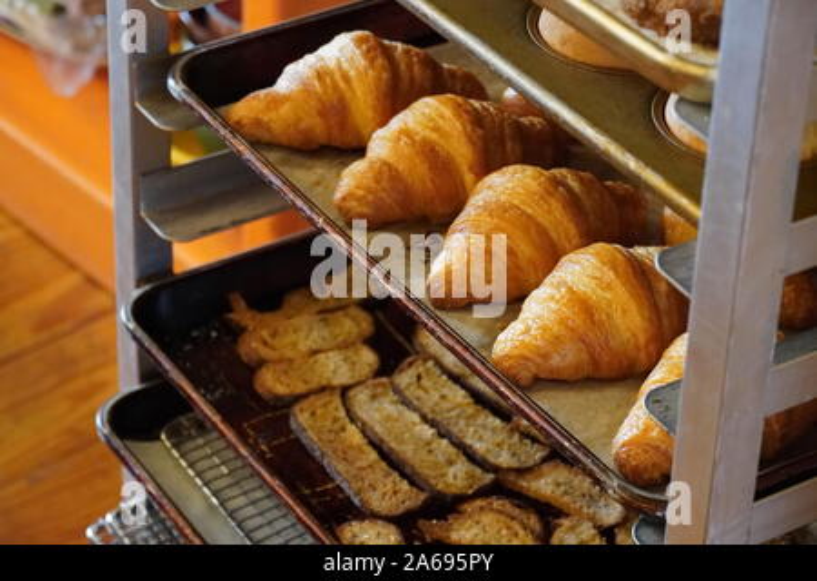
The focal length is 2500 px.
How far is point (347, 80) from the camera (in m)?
1.485
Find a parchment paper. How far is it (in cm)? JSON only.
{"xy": [552, 396], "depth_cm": 131.2}
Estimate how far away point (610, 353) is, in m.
1.320
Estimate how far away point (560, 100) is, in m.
1.267
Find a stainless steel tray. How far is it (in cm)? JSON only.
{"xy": [187, 478], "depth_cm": 161.6}
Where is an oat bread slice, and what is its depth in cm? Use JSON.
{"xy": [463, 418], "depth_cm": 158.9}
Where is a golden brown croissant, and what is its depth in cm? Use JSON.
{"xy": [345, 93], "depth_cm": 148.7}
